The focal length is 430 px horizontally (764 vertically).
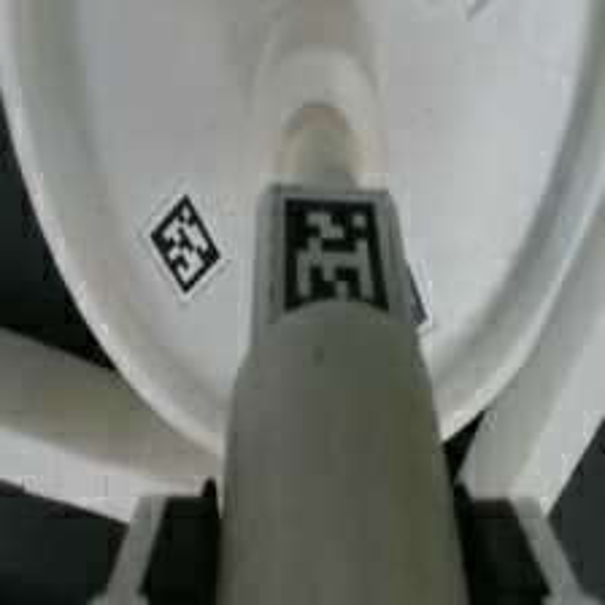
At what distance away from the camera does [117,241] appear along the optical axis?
6.65 inches

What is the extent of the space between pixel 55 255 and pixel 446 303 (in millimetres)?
151

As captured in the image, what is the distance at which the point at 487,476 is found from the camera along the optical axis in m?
0.193

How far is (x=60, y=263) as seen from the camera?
0.157 meters

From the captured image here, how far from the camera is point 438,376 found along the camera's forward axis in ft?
0.616

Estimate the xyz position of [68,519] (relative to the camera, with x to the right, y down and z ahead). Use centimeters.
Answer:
(-13.2, 6.9, 23.8)

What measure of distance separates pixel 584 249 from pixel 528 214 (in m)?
0.020

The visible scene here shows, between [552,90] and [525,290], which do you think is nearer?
[552,90]

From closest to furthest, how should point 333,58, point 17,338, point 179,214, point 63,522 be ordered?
point 333,58, point 179,214, point 17,338, point 63,522

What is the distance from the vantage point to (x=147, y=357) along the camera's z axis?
180mm

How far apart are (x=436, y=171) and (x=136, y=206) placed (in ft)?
0.370

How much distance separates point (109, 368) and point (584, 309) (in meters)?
0.195

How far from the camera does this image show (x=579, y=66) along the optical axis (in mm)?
139

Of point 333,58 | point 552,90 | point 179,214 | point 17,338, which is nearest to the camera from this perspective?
point 333,58

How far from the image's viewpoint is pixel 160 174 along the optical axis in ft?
0.522

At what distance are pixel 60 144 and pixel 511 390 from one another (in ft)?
0.604

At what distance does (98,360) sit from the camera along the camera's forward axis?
194 millimetres

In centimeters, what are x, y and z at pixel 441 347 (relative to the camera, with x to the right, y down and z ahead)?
(5.8, 1.2, 18.4)

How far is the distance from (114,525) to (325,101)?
0.192m

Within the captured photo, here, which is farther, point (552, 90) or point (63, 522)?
point (63, 522)

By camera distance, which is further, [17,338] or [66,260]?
[17,338]

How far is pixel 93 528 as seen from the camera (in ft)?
0.786

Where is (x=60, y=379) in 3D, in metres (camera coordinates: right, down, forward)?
(-0.107, 0.020, 0.187)
